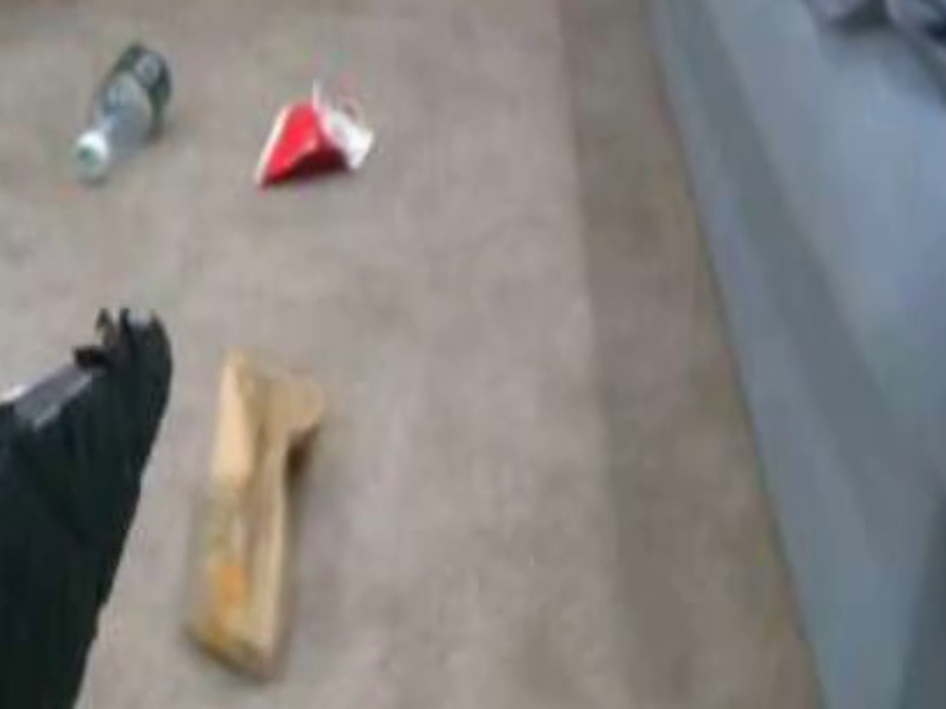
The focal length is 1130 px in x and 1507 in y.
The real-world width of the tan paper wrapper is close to 56 mm.
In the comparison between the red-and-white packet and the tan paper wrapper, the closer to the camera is the tan paper wrapper.
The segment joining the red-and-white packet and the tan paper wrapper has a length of 567 mm.
